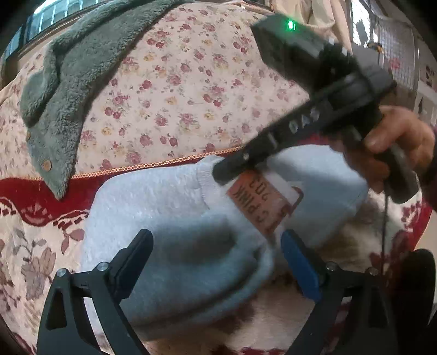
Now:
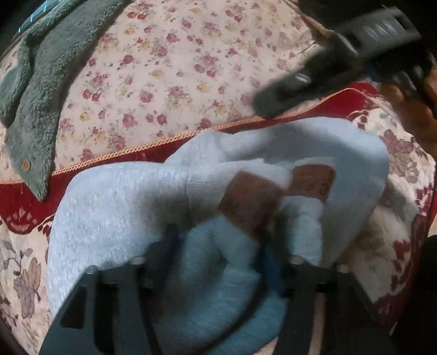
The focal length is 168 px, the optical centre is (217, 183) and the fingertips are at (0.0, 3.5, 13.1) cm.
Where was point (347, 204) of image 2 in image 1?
[320, 217]
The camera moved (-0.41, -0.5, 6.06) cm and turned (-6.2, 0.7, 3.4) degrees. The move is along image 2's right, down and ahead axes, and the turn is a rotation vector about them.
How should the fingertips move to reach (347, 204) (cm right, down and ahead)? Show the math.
Match in image 1: (320, 217)
Lens distortion: too large to triangulate
Depth by eye ≈ 14.9 cm
Right of the camera ≈ 14.9 cm
Down from the camera ≈ 2.4 cm
Offset = (right, down, depth) - fingertips = (14.9, 2.4, 14.9) - (0.0, 3.5, 13.1) = (14.9, -1.1, 1.8) cm
Between the fingers? no
